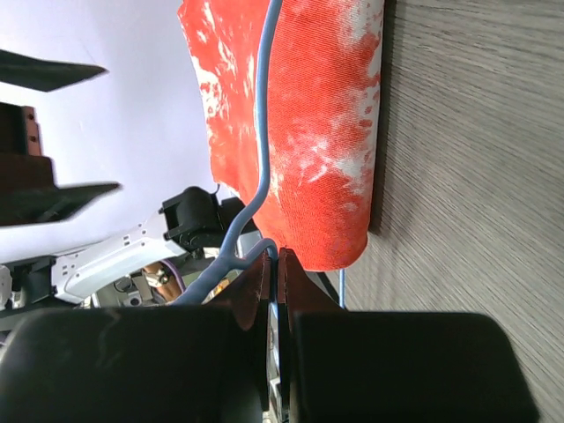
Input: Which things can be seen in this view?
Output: In view are a blue hanger, a red and white patterned fabric, a grey wood-grain surface, dark gripper parts and a white and black robot arm.
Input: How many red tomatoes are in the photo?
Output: There are no red tomatoes in the photo.
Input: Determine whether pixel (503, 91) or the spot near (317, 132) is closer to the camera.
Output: pixel (503, 91)
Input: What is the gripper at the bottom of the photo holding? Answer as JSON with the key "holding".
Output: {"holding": "blue hanger"}
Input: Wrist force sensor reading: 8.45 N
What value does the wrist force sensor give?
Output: 8.45 N
